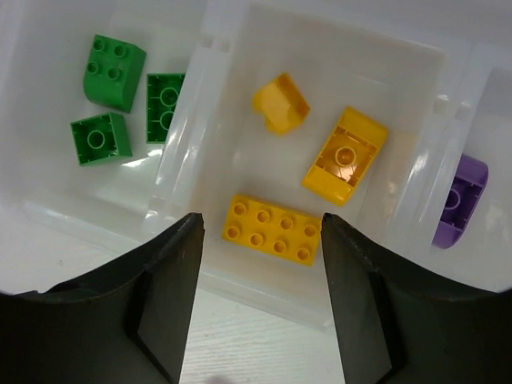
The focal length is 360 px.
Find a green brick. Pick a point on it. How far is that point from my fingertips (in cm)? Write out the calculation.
Where the fingertips would meet: at (260, 221), depth ≈ 14.9 cm
Green brick: at (115, 64), depth ≈ 24.6 cm
Ahead = object depth - fingertip depth = 24.6 - 14.9 = 9.7 cm
Right of the fingertips ≈ -10.0 cm
Down from the fingertips ≈ -9.5 cm
Distance = √(ahead² + right² + down²) = √(9.7² + (-10.0)² + (-9.5)²) = 16.9 cm
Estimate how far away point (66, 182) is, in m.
0.27
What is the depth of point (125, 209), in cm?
26.8
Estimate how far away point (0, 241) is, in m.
0.28
